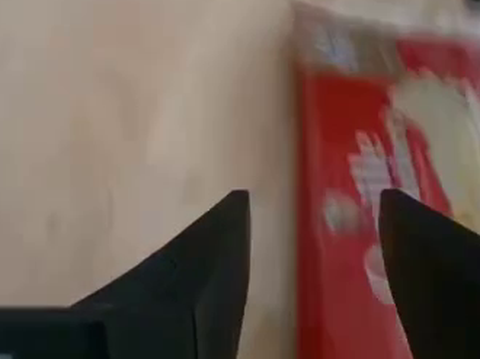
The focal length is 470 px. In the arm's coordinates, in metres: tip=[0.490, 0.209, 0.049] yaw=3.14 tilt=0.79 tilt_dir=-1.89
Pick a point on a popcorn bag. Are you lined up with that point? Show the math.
Popcorn bag: at (413, 118)
Going straight down, the gripper lands at: (264, 236)
Offset right in the image: about 0.050 m
Offset up in the image: about 0.041 m
Image right, in the arm's axes = (cos(yaw), sin(yaw)) = (cos(3.14), sin(3.14)) = (-1.000, 0.002)
Image up, in the arm's axes = (-sin(yaw), cos(yaw)) = (-0.002, -1.000)
Move = offset right * image right + offset up * image up = 0.050 * (-1.000, 0.002) + 0.041 * (-0.002, -1.000) = (-0.050, -0.041) m
Target = tip + move = (0.490, 0.209) + (-0.050, -0.041) = (0.440, 0.168) m
Length of the move = sqrt((-0.050)^2 + (-0.041)^2) = 0.065 m
Lined up (within 0.02 m)? 0.065 >= 0.02, so no
